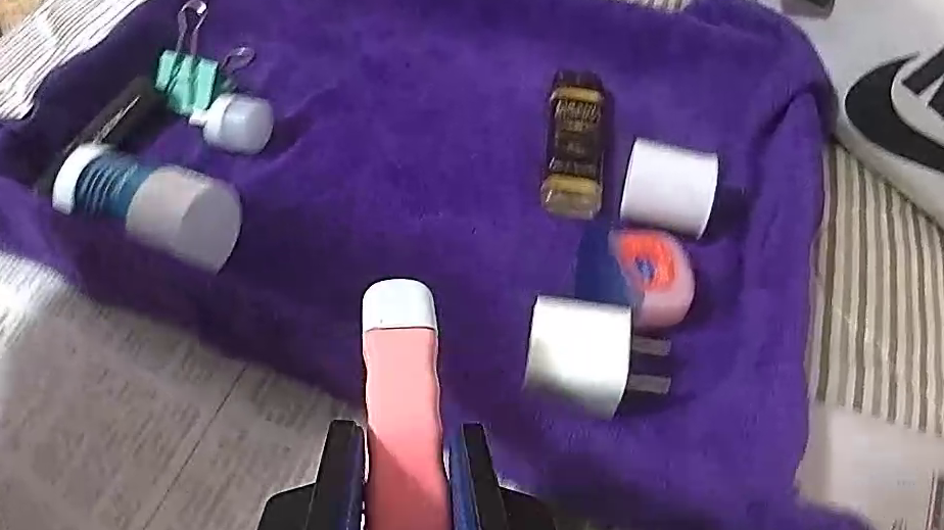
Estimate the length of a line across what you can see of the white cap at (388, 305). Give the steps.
Physical span ≈ 1.5 cm
Edges: (363, 306), (434, 304)
Apparent span = √((434 − 363)² + (306 − 304)²) = 71 px
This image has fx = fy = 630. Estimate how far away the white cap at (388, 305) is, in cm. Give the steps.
Depth = focal length × physical span / apparent span = 630 × 1.5 / 71 = 13.3 cm
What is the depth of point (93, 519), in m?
0.181
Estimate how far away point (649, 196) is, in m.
0.206
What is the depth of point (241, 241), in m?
0.237
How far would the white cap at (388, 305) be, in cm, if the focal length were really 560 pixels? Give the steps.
Depth = focal length × physical span / apparent span = 560 × 1.5 / 71 = 11.8 cm
